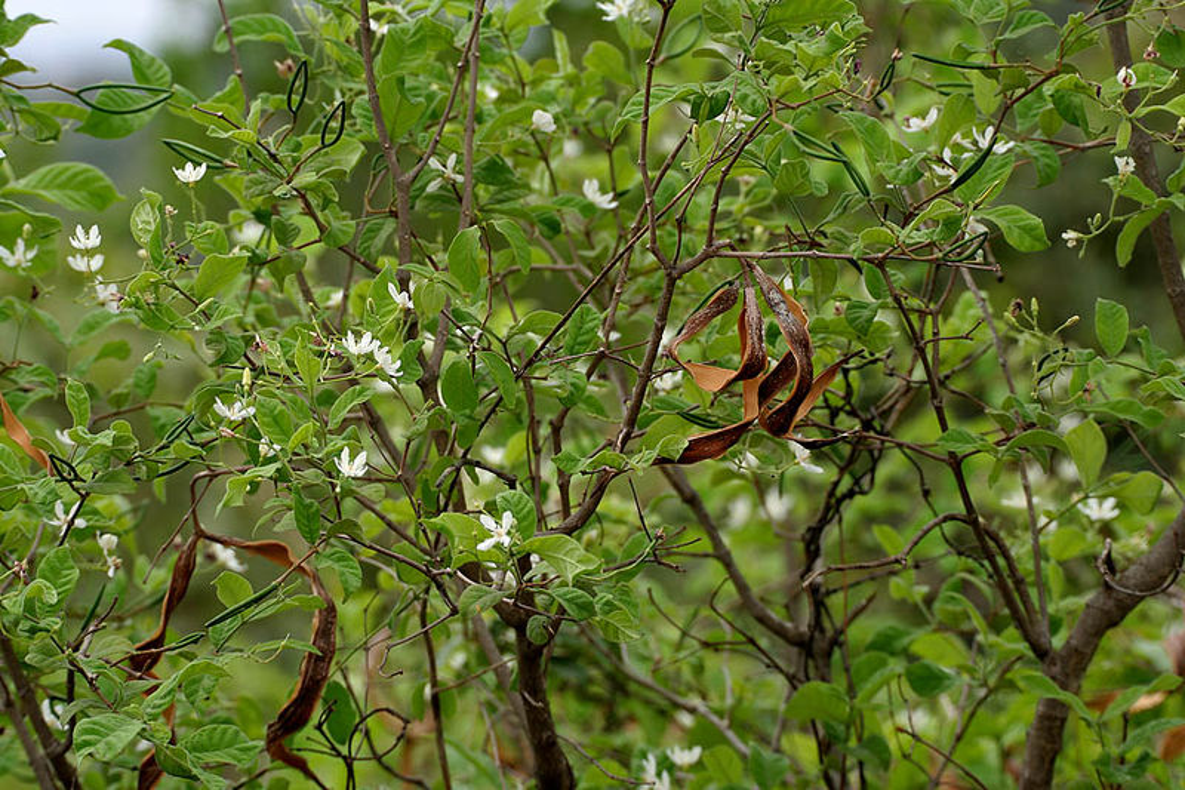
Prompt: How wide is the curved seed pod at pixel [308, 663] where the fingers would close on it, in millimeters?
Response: Around 13 millimeters

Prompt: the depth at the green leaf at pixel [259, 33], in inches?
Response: Around 32.0 inches

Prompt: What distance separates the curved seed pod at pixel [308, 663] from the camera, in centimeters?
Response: Around 75.2 centimeters

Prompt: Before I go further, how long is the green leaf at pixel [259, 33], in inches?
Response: Around 1.4 inches

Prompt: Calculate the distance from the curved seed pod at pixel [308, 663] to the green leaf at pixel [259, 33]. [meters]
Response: Around 0.293 meters

